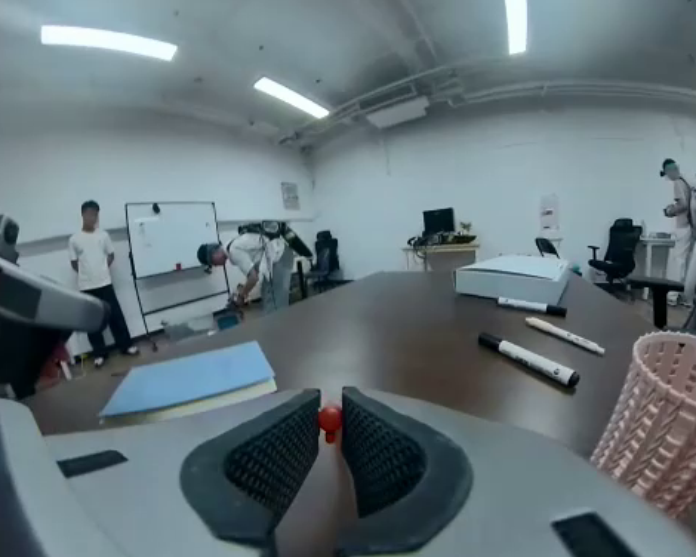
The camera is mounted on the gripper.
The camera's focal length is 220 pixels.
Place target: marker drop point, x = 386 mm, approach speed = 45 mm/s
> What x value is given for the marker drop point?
The x value given for the marker drop point is 386 mm.
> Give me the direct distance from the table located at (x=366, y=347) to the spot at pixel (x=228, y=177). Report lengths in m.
3.89 m
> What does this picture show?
It shows a gripper's view of a dark table with stationery on it, in a white room with a few people in the background.
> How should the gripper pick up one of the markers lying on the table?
Grip it gently around the middle.
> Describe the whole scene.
A gripper with two black fingers is over a dark brown table that holds markers, a pale box, a blue folder or notebook and a pink woven basket. Behind it is a white-walled room with a whiteboard, office chairs and a desk with a monitor. One person stands by the whiteboard, another is bending over, and a third is at the far right.
